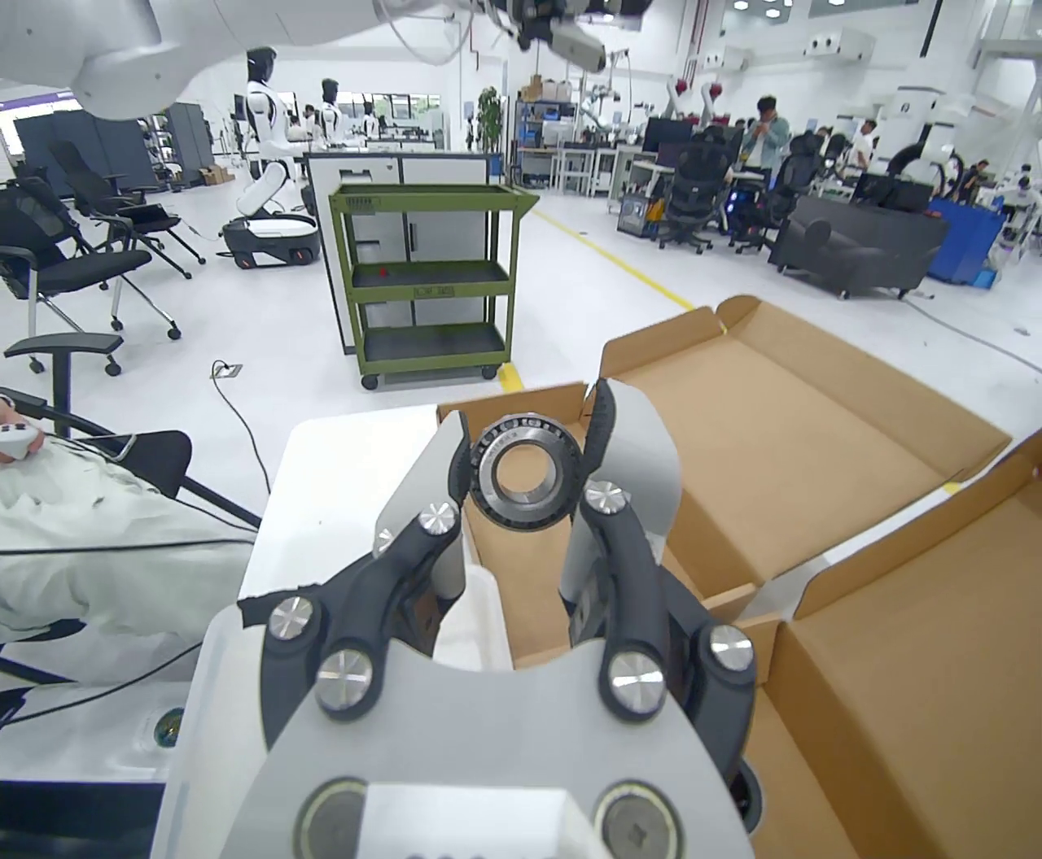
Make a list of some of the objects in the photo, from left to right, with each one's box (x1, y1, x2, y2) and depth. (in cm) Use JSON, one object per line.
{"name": "black office chair", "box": [49, 140, 206, 279], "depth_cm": 261.3}
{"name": "white humanoid robot", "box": [222, 47, 320, 269], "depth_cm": 279.0}
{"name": "green utility cart", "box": [330, 184, 537, 390], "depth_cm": 170.0}
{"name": "white metal cabinet", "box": [401, 156, 488, 325], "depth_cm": 161.6}
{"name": "brown cardboard box", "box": [440, 296, 1009, 658], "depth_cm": 38.0}
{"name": "green potted plant", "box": [477, 86, 502, 176], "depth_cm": 476.9}
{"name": "black computer monitor", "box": [642, 118, 694, 153], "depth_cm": 328.0}
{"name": "black office chair", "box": [658, 132, 731, 255], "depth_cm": 301.2}
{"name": "black office chair", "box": [735, 132, 821, 254], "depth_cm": 269.8}
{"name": "black office chair", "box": [819, 133, 851, 179], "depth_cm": 251.3}

